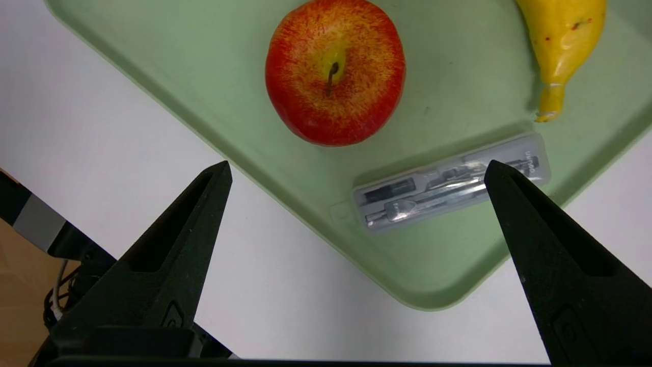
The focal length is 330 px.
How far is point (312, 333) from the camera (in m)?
0.27
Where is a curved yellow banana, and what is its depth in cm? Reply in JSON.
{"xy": [564, 21], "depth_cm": 17.6}
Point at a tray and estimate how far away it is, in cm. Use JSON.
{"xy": [186, 46], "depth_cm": 23.6}
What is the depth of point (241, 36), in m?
0.23
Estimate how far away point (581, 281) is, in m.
0.07
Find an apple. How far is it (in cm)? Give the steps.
Location: (336, 57)
Opposite edges: (265, 73), (405, 73)
Span in the image = 405 - 265 = 140 px
True span ≈ 7.0 cm
Distance = focal length * true span / span in the image = 330 * 7.0 / 140 = 16.5 cm
